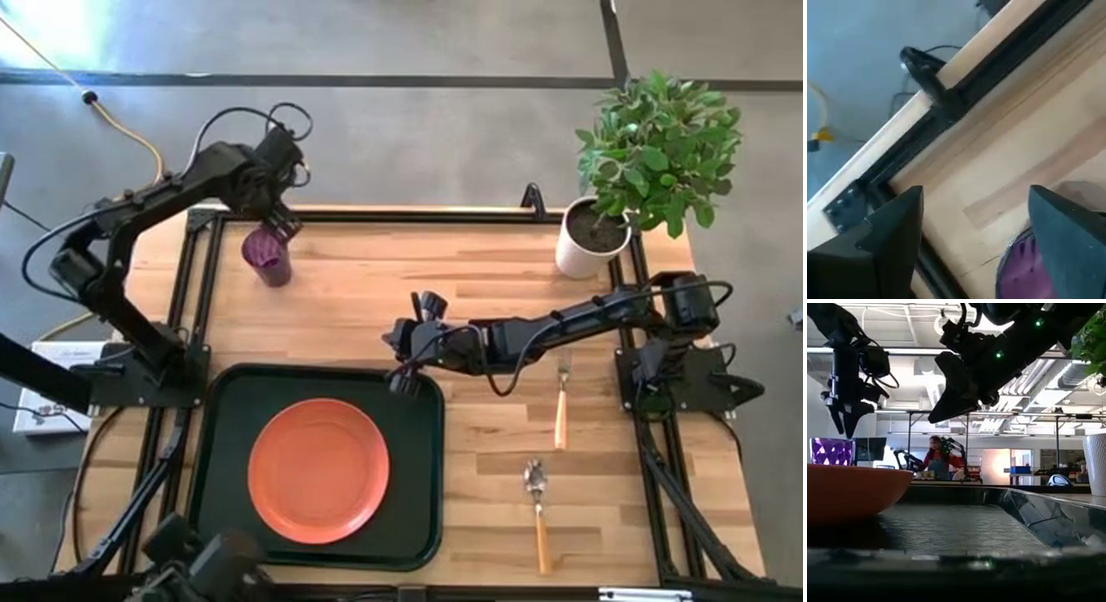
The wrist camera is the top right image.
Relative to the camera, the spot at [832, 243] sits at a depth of 61 mm.
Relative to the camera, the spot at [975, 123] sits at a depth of 242 mm.
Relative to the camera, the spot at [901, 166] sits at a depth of 270 mm.
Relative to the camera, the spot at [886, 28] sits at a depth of 1244 mm.
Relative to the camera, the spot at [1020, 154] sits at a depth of 232 mm.
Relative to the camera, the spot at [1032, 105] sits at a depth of 223 mm.
